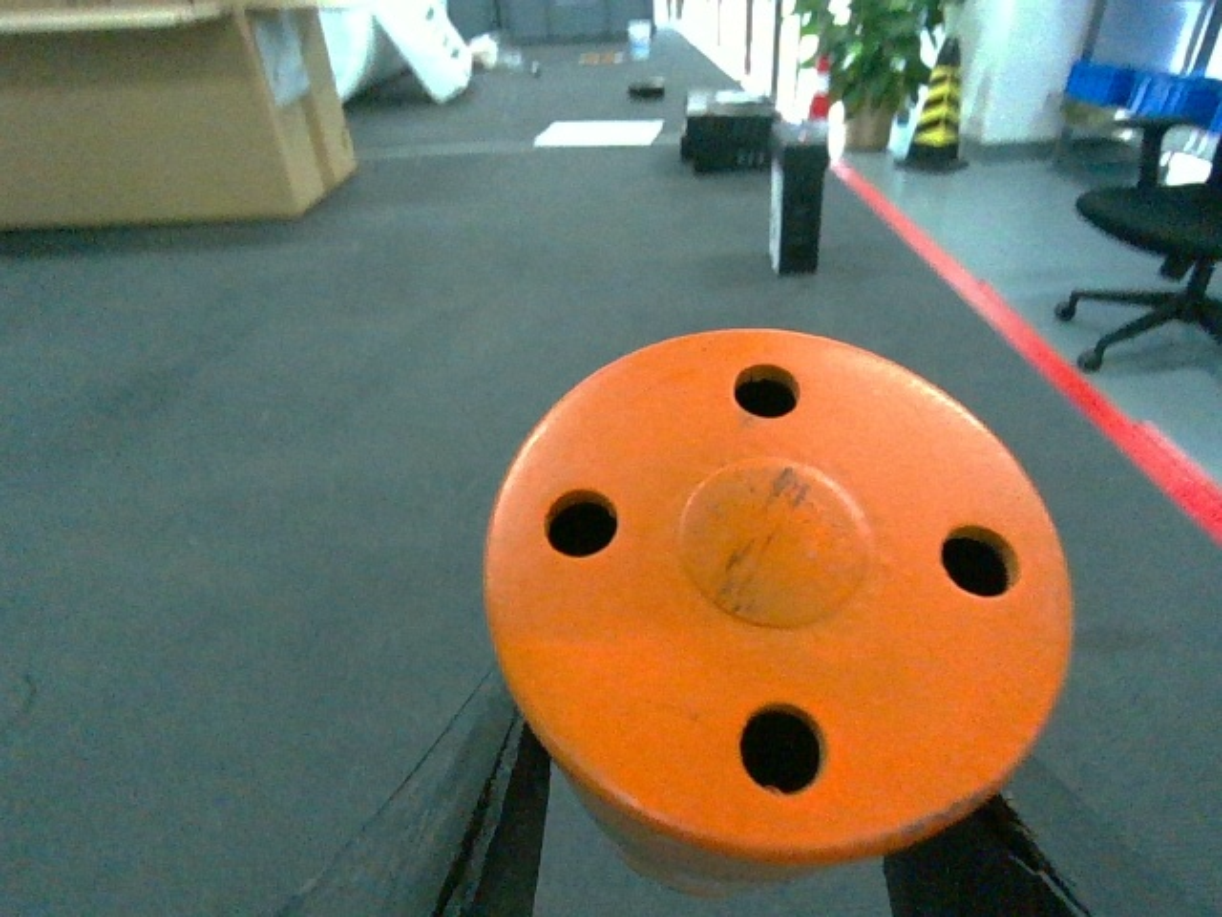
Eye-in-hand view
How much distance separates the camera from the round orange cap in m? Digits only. 0.064
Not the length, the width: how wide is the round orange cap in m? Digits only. 0.049
